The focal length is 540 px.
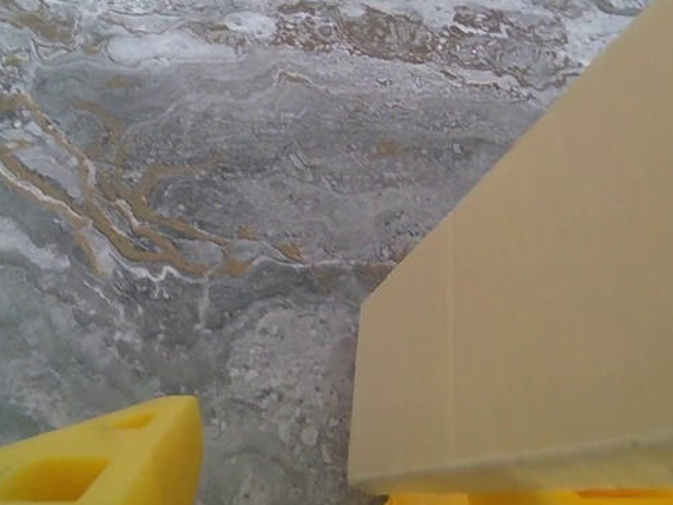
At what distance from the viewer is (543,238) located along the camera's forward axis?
0.217ft

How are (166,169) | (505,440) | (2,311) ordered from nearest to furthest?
(505,440), (2,311), (166,169)

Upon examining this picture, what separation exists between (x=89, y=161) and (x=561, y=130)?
121 millimetres

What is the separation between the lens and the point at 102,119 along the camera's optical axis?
150mm

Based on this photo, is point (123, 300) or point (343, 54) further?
point (343, 54)

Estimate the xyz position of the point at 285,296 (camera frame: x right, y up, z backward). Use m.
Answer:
(-0.013, -0.011, -0.138)

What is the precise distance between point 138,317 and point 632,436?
10.7 centimetres

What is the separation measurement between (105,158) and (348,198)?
0.223 ft

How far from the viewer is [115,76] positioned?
0.518 ft

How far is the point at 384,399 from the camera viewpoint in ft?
0.351

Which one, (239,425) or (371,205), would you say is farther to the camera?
(371,205)

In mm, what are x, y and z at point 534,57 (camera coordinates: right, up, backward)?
(76, 75, -206)

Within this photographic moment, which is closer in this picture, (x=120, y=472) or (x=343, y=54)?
(x=120, y=472)

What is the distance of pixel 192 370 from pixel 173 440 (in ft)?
0.150

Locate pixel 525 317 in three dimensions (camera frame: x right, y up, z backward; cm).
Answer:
(2.3, -0.8, -6.6)

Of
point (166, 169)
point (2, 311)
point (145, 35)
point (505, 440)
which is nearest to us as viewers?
point (505, 440)

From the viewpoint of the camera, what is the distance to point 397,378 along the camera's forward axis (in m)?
0.102

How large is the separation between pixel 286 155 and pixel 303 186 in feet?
0.037

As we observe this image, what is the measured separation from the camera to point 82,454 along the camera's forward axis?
71 millimetres

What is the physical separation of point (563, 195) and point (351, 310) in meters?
0.082

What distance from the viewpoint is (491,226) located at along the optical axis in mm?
80

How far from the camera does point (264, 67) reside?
0.566 feet

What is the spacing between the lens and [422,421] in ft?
0.288
